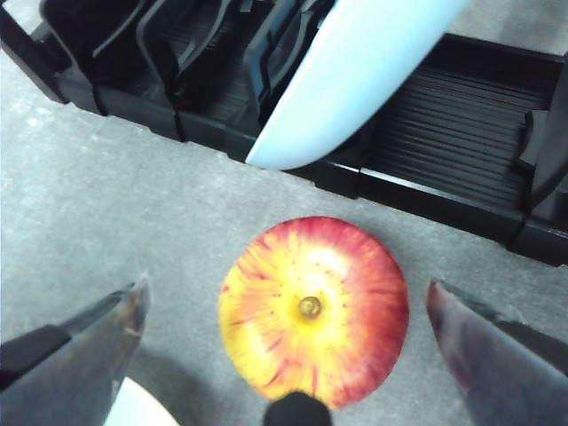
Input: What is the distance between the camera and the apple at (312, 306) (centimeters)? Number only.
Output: 13.1
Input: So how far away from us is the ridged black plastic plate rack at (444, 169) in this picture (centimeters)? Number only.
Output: 21.1
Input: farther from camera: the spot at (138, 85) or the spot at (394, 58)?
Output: spot at (138, 85)
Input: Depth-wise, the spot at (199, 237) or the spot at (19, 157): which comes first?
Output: spot at (199, 237)
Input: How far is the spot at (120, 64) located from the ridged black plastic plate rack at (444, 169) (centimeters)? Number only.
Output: 20.9
